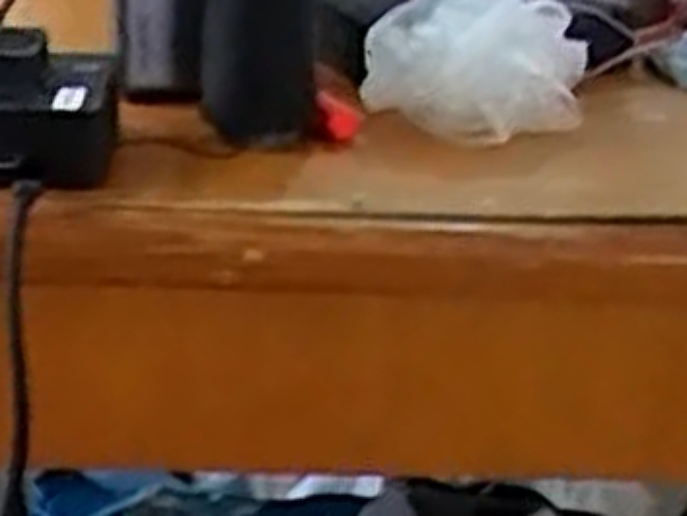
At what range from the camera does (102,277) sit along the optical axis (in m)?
0.539

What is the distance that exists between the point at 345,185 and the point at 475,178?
5.2 cm

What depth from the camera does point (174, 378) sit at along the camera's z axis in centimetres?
56.7

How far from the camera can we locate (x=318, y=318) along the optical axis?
553mm

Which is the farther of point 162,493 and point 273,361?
point 162,493

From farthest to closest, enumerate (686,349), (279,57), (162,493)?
(162,493) → (279,57) → (686,349)

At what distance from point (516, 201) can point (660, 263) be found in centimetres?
5.9

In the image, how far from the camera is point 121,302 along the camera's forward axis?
1.815 ft

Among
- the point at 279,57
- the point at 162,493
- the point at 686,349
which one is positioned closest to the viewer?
the point at 686,349

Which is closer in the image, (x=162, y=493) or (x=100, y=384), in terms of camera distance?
(x=100, y=384)

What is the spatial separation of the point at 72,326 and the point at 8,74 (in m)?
0.099

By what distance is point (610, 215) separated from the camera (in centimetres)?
54.4

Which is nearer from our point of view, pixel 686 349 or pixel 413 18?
pixel 686 349

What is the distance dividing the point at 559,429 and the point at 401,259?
9.0cm

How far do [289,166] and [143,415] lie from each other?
0.115 meters

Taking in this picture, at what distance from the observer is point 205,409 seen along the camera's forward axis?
0.573 m

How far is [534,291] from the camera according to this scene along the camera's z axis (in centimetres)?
53.9

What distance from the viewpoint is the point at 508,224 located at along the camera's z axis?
54.5cm

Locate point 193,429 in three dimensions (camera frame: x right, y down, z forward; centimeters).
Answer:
(-5.9, 6.8, 57.7)

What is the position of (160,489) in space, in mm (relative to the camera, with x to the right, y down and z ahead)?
(-101, 127, 806)

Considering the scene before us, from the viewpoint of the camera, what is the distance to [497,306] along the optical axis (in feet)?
1.781

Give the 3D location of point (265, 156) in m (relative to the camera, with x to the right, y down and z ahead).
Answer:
(-0.032, -0.041, 0.592)

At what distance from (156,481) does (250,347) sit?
0.886 ft
